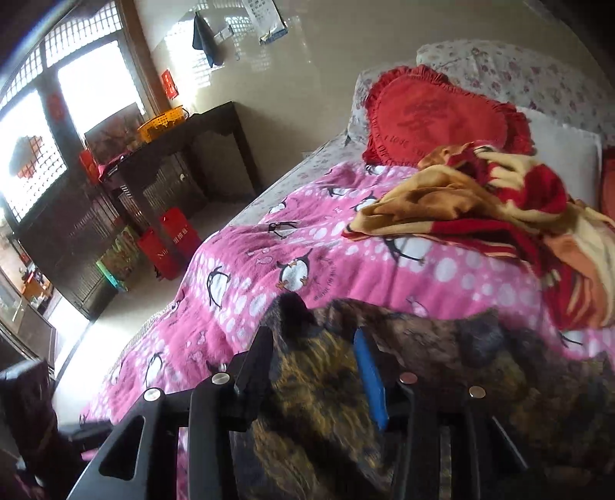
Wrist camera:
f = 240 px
Between the spot at pixel <126, 270> and the dark side table at <184, 154>, the nearer to the camera turns out to be the spot at pixel <126, 270>.
Comparing how far the spot at pixel <159, 176> and the garment at <442, 346> are from the camera, the farther is the spot at pixel <159, 176>.
The estimated depth of the red heart cushion at <442, 115> from the camera is three hundred ninety-five millimetres.
The depth of the spot at pixel <286, 214> is four hundred millimetres.
Of the two, the spot at pixel <384, 293> and the spot at pixel <289, 234>, the one nearest the camera is the spot at pixel <384, 293>.
In the comparison between the spot at pixel <209, 101> and the spot at pixel <253, 272>, the closer to the camera is the spot at pixel <253, 272>.
